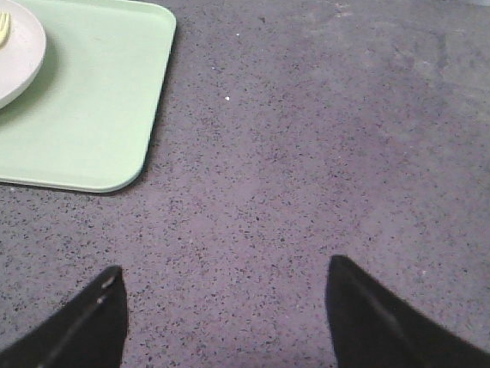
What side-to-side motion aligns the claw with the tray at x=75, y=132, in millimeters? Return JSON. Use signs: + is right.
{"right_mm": -139}
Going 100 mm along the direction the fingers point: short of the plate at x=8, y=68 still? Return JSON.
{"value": true}
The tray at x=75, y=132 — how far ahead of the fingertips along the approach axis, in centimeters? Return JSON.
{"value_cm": 27.6}
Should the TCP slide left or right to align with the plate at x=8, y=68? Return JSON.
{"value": "left"}
